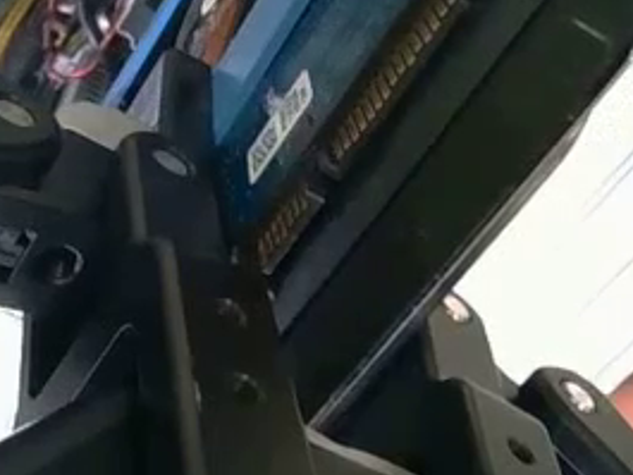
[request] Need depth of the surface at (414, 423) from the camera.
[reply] 108 millimetres, roughly.
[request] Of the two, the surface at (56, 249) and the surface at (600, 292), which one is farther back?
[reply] the surface at (600, 292)
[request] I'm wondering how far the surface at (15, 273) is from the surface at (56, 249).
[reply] roughly 5 millimetres
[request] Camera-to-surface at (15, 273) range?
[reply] Looks like 101 millimetres.
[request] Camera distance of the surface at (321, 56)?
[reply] I'd say 121 millimetres.
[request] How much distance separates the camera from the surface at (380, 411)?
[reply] The camera is 115 millimetres from the surface at (380, 411).
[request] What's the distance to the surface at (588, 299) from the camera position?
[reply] That's 538 millimetres.
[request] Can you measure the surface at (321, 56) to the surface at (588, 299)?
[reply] Around 446 millimetres.
